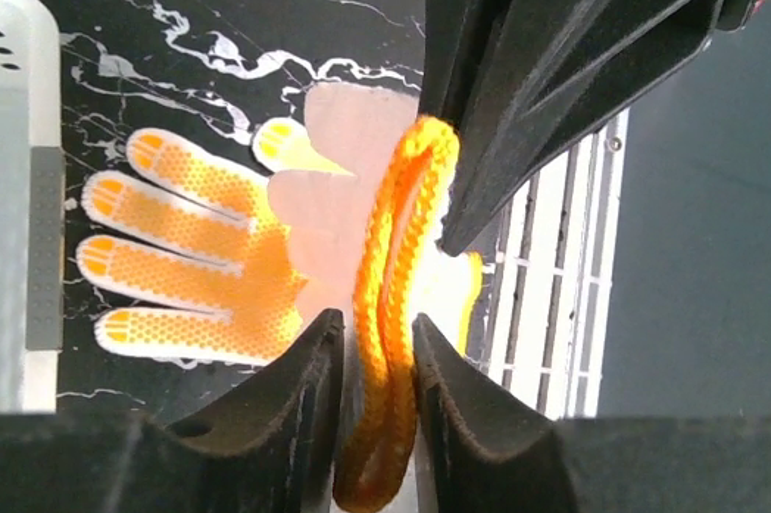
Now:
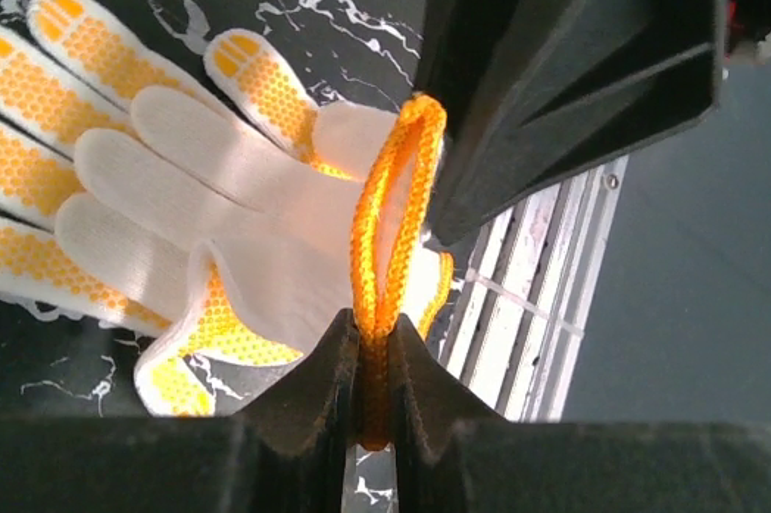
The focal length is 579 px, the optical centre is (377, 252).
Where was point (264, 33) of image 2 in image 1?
[291, 112]
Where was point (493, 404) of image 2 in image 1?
[540, 361]
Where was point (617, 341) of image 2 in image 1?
[645, 282]
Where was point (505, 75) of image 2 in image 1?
moved
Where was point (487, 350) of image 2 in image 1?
[527, 316]
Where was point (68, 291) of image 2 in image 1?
[198, 347]
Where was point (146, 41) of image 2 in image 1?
[208, 149]
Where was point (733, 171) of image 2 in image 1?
[741, 96]
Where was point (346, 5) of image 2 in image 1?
[350, 65]
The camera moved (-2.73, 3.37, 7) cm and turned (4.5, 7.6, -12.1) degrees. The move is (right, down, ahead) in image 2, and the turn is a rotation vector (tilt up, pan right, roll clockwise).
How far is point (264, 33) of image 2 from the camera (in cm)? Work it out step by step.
Same point in image 1: (291, 112)
Lens distortion: small
Without the rotation = (291, 112) rotated by (-4.5, -7.6, 12.1) degrees = (240, 133)
Parallax in y = 133 - 33 = 100 px
Pixels from centre = 133 - 252 = -119 px
Depth = (focal length · move down - pixels from centre · move ahead) / parallax = (579 · 3.37 - (-119) · 7) / 100 = (1951.23 - (-833)) / 100 = 2784.23 / 100 = 27.8 cm
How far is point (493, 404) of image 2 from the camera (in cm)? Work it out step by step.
Same point in image 1: (540, 361)
Lens distortion: small
Without the rotation = (540, 361) rotated by (-4.5, -7.6, 12.1) degrees = (432, 429)
Parallax in x = 432 - 493 = -61 px
Pixels from centre = 432 - 377 = 55 px
Depth = (focal length · move right - pixels from centre · move ahead) / parallax = (579 · (-2.73) - 55 · 7) / (-61) = (-1580.67 - 385) / (-61) = -1965.67 / (-61) = 32.2 cm
